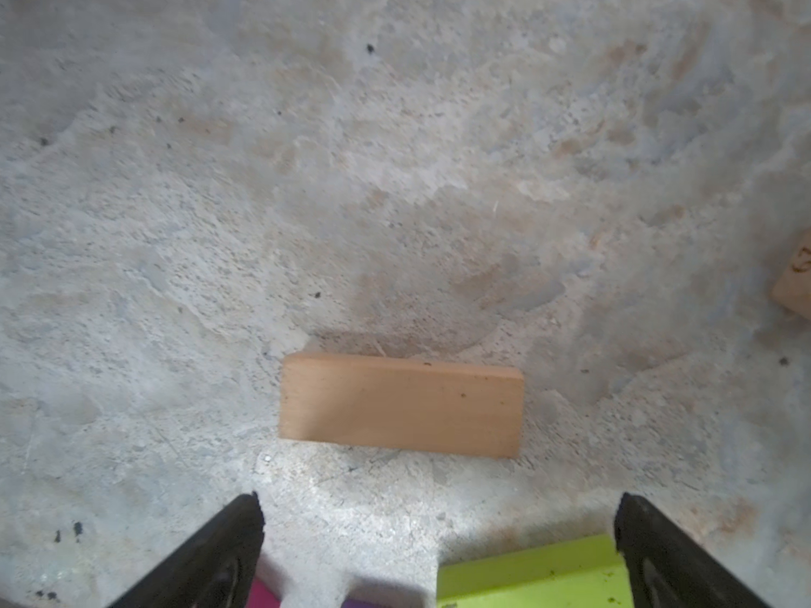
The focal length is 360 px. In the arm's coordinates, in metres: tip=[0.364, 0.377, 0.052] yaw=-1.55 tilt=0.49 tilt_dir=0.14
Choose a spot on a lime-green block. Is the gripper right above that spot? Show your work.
Lime-green block: at (564, 575)
Spot straight below the gripper: (439, 463)
Error right in the image ≈ 0.038 m
Error up in the image ≈ -0.027 m
Image right, in the arm's axes = (cos(yaw), sin(yaw)) = (cos(-1.55), sin(-1.55)) = (0.021, -1.000)
Image up, in the arm's axes = (-sin(yaw), cos(yaw)) = (1.000, 0.021)
Move = error right × image right + error up × image up = 0.038 × (0.021, -1.000) + (-0.027) × (1.000, 0.021) = (-0.026, -0.039) m
Target = tip + move = (0.364, 0.377) + (-0.026, -0.039) = (0.338, 0.338) m
Length of the move = √((-0.026)² + (-0.039)²) = 0.047 m
Lined up (within 0.02 m)? 0.047 ≥ 0.02, so no
